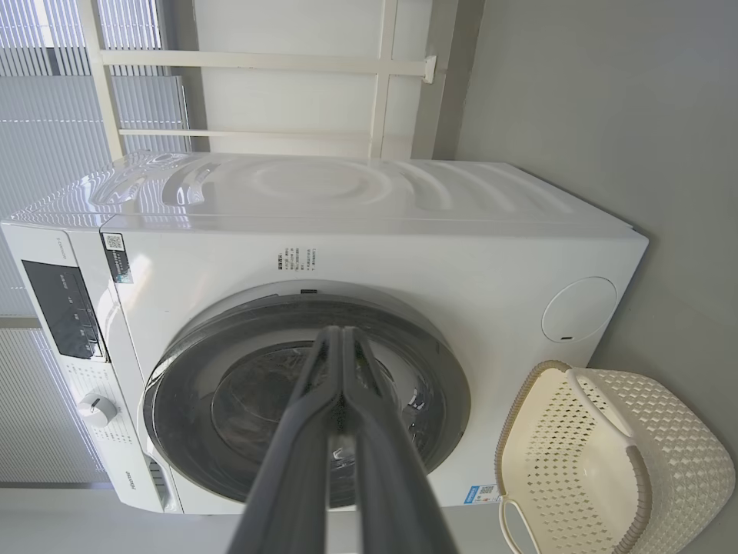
Looking at the spot at (68, 431) and the spot at (221, 34), what sits nearer the lens is the spot at (221, 34).
The direct distance between the spot at (221, 34) and the spot at (255, 368) works out to 101 centimeters.
From where the picture was taken, the spot at (593, 51) is about 62 centimeters away.
The spot at (593, 51) and the spot at (608, 45) sit about 3 centimeters from each other.
The segment joining the spot at (638, 319) and the spot at (480, 248) has a length of 26 centimeters.
The estimated depth of the spot at (255, 368) from the camera is 52 centimeters.
